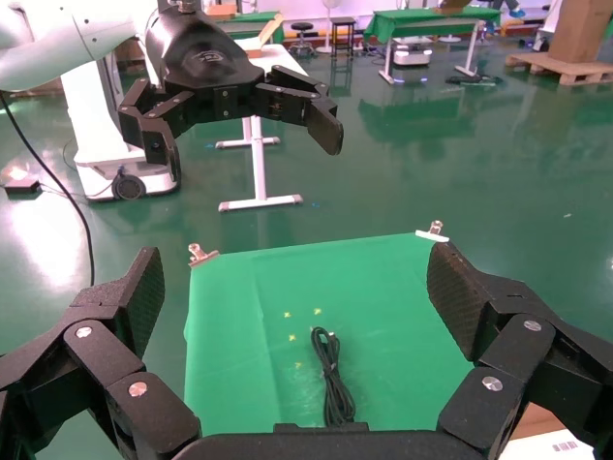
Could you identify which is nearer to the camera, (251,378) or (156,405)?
(156,405)

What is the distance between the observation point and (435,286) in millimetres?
150

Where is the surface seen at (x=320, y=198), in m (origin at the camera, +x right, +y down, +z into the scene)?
(0.046, -0.119, 1.597)

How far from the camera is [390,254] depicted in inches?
38.67

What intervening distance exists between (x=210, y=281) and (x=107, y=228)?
28.92 inches

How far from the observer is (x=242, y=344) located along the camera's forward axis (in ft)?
2.415

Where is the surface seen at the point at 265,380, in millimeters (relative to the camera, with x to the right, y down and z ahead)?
(-67, 243, 676)

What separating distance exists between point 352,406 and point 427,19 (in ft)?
9.944

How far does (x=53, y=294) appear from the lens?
3.747 feet

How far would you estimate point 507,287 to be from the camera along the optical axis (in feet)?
0.403

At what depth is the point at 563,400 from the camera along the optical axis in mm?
102

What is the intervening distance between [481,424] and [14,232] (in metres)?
1.731

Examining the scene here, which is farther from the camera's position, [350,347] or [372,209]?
[372,209]

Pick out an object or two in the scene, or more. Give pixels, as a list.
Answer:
- data cable [329,376]

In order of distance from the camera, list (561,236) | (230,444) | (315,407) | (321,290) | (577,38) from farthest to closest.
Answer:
1. (577,38)
2. (561,236)
3. (321,290)
4. (315,407)
5. (230,444)

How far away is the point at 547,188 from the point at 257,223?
1.080m

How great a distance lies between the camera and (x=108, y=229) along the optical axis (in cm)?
141.5

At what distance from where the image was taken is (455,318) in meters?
0.135
